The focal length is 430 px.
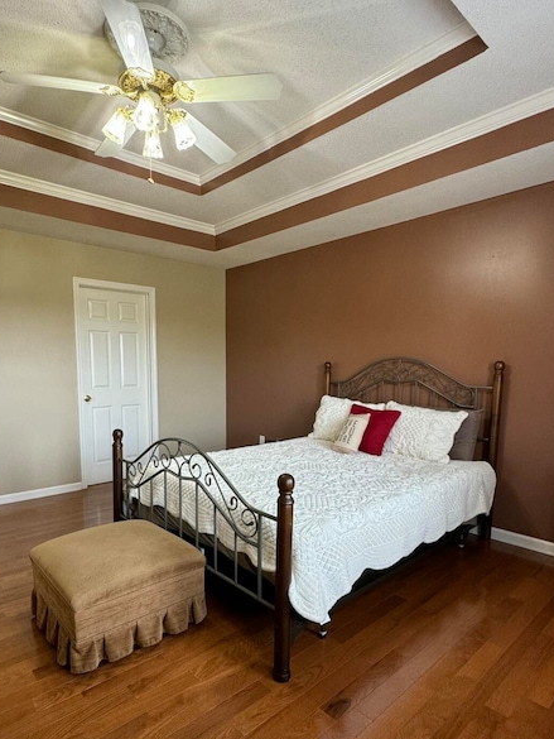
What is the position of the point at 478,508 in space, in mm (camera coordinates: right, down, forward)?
(1357, 963, 2956)

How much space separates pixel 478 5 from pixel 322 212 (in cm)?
180

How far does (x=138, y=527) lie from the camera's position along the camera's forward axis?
2.19m

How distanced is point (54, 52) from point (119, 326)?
2.69 m

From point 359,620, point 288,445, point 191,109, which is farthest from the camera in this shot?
point 288,445

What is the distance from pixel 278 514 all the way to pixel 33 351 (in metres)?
3.38

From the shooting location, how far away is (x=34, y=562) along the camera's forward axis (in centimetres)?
194

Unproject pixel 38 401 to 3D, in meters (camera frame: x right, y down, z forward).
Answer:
(-2.34, 0.32, 4.03)

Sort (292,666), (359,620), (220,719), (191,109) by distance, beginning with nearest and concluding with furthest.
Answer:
(220,719) → (292,666) → (359,620) → (191,109)

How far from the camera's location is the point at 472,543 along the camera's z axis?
10.5 feet

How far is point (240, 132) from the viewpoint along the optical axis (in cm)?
308

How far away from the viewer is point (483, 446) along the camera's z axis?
338cm

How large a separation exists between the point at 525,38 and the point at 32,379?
13.8ft

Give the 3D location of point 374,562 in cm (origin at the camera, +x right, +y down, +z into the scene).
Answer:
(47, 95, 205)

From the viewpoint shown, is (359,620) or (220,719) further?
(359,620)

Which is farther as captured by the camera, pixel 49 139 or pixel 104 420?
pixel 104 420

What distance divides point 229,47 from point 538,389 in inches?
111

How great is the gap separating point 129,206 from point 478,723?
4.21 meters

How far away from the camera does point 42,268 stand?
13.3 ft

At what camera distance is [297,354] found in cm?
475

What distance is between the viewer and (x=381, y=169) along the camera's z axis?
332cm

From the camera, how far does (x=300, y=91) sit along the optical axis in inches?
106

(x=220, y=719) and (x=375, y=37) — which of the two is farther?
(x=375, y=37)
